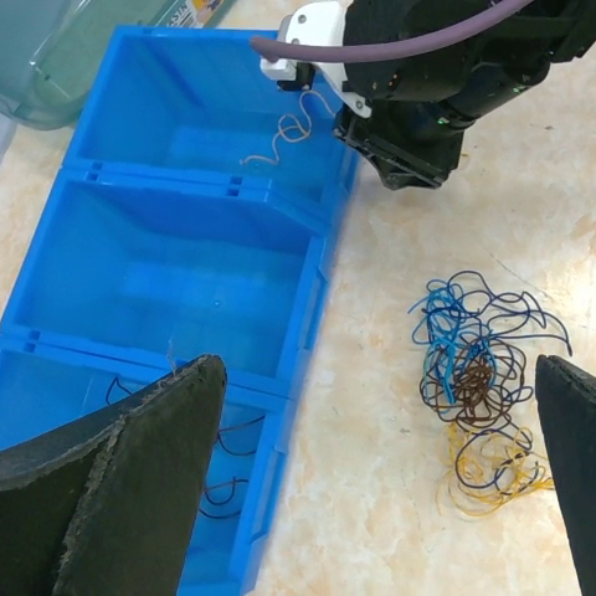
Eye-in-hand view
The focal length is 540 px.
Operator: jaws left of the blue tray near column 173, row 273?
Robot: No
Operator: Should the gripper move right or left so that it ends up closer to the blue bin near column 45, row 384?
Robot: Left
